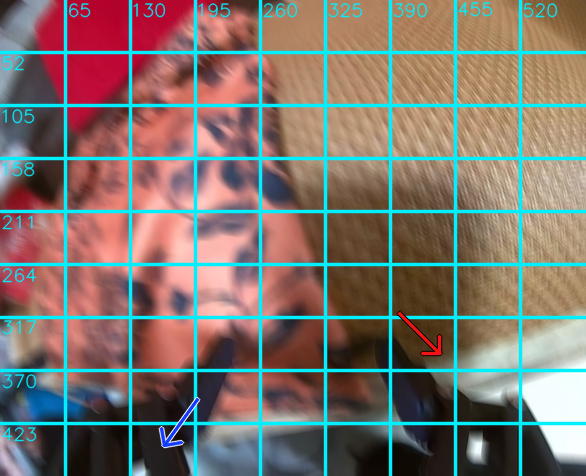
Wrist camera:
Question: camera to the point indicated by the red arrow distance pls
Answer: 0.114 m

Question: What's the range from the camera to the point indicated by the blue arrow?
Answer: 0.042 m

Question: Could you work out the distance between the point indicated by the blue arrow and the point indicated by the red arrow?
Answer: 0.134 m

